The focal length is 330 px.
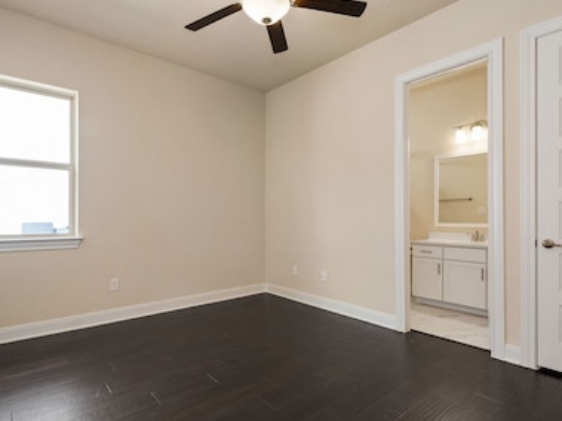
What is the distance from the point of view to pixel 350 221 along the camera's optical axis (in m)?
3.81

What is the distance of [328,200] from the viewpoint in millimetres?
4054

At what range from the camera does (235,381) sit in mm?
2192

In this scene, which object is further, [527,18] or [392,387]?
[527,18]

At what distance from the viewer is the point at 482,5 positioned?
2836 millimetres

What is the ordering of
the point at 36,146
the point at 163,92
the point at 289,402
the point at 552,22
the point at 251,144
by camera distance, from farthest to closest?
the point at 251,144, the point at 163,92, the point at 36,146, the point at 552,22, the point at 289,402

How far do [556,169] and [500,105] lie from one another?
63 centimetres

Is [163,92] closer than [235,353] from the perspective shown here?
No

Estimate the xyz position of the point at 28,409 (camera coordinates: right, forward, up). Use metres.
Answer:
(-1.48, 1.80, -1.16)

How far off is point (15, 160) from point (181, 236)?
1804 mm

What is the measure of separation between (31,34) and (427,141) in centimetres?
475

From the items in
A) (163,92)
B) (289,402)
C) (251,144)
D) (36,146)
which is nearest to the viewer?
(289,402)

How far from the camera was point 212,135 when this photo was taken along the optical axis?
14.3 ft

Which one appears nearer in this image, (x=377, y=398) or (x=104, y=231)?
(x=377, y=398)

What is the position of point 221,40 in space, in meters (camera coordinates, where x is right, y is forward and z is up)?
(-0.64, 3.46, 1.75)

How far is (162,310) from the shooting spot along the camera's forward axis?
3761 millimetres

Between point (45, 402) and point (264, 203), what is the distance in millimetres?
3506

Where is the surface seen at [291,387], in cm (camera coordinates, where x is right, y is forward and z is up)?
(6, 213, -117)

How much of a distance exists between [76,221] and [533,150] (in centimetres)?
402

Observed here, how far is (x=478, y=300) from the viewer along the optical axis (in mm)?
3691

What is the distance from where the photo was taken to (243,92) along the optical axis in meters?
4.72

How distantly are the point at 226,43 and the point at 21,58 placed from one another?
1.91m

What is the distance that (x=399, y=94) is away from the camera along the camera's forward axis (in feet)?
11.0
